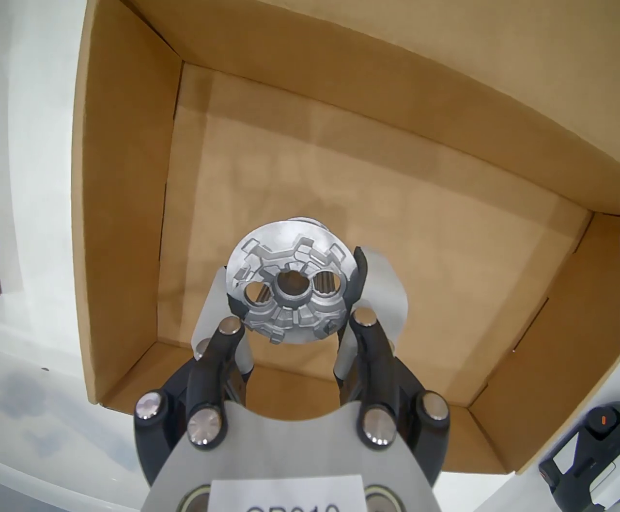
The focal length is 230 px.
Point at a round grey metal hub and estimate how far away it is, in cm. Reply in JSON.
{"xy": [298, 260], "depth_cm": 10.3}
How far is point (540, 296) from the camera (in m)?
0.20
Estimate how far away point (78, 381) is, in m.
0.24
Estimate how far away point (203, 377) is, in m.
0.07
